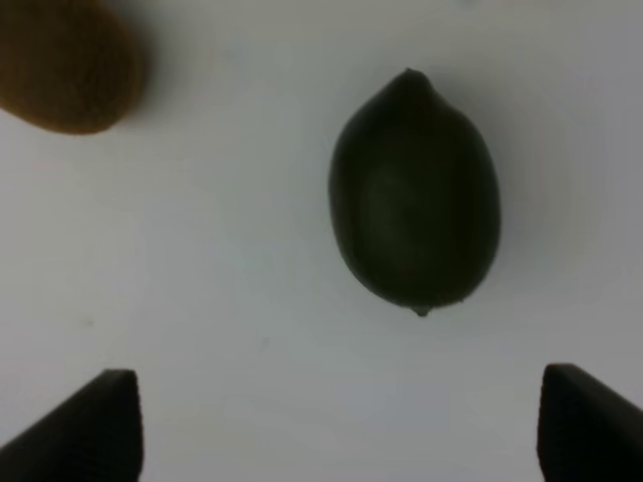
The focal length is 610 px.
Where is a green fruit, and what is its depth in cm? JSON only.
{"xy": [414, 192], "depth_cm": 19.8}
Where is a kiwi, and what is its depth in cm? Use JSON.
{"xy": [65, 65], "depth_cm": 21.7}
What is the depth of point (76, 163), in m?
0.268
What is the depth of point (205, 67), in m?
0.256
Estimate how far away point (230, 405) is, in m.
0.280
